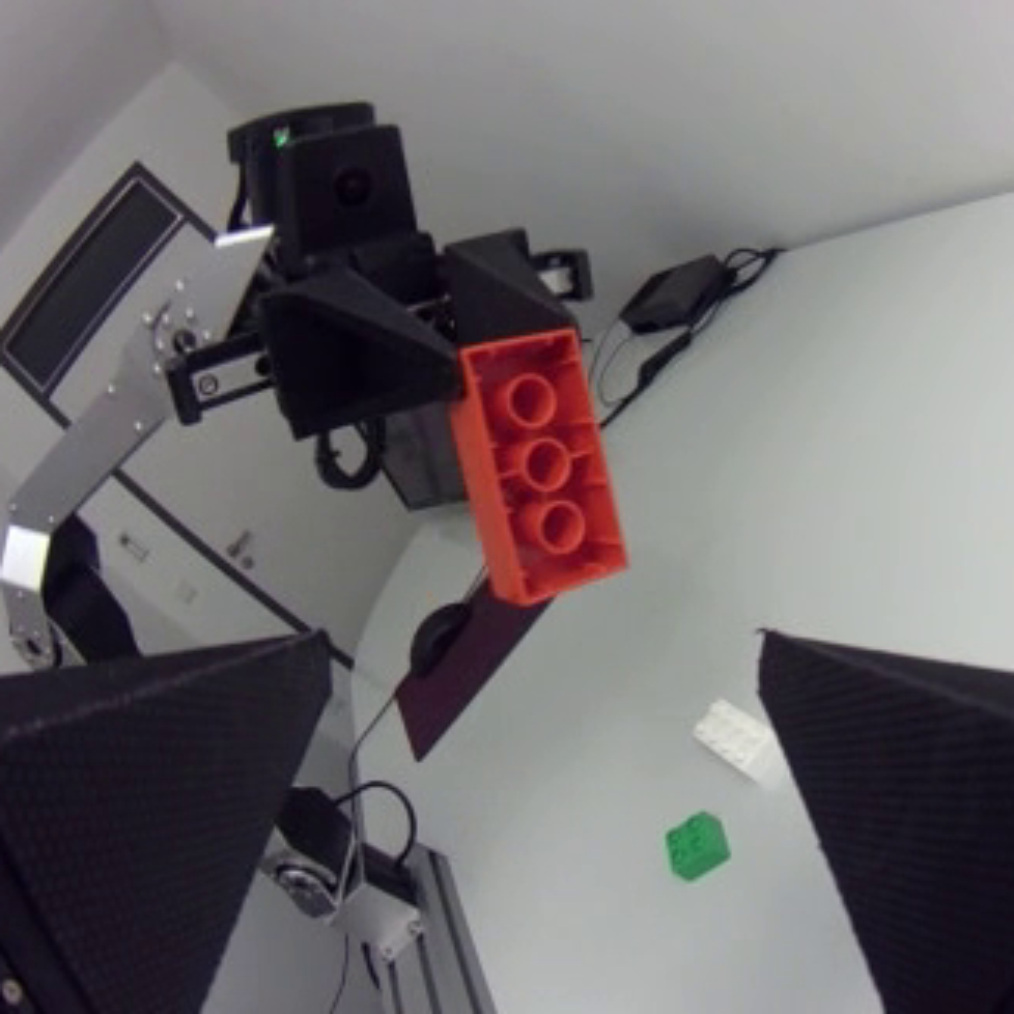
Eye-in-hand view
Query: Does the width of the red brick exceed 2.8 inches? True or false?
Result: false
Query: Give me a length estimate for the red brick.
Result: approx. 2.6 inches
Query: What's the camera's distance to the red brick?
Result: approx. 7.2 inches
